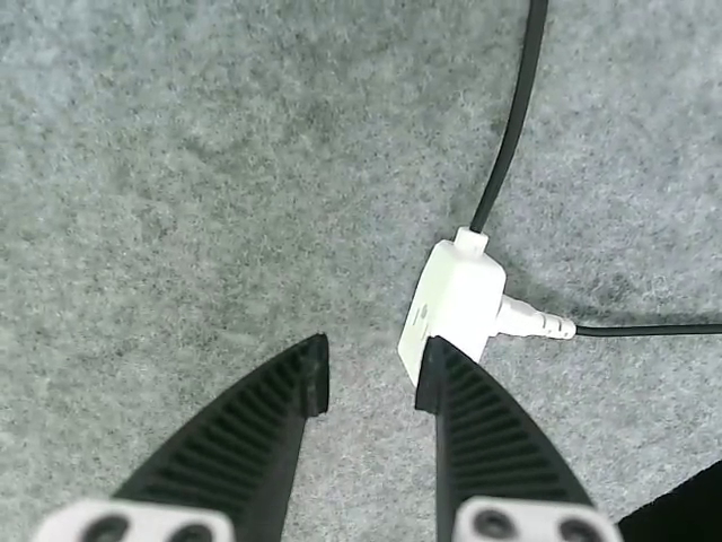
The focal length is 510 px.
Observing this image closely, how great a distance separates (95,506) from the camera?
2.85 inches

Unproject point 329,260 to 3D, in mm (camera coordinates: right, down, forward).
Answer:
(-16, -4, 194)

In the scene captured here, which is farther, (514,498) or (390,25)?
(390,25)

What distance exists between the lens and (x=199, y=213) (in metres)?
0.187

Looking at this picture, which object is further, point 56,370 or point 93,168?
point 56,370

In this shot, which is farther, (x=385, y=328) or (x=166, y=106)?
(x=385, y=328)

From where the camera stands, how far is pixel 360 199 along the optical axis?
0.186 meters

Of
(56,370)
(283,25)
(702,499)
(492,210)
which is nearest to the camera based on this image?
(283,25)

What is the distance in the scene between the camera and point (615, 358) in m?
0.209

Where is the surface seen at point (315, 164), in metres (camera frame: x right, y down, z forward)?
(-0.020, -0.038, 0.182)

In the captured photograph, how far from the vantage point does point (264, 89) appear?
0.568ft

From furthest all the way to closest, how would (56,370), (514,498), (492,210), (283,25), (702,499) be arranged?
(702,499)
(56,370)
(492,210)
(283,25)
(514,498)

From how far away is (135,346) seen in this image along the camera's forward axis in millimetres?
206

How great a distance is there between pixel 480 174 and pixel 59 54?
14.7 cm

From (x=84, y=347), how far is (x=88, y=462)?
0.188 ft

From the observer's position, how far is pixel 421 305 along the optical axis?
0.189 meters

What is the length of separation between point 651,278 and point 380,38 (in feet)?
0.443

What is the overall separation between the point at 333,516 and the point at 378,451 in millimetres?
42

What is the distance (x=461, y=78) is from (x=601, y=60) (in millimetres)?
47

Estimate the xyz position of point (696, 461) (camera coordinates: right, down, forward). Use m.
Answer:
(0.144, 0.084, 0.226)

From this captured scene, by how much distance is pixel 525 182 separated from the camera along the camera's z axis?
0.185 m

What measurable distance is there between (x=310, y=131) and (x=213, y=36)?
0.140 feet

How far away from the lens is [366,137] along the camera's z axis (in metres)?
0.179
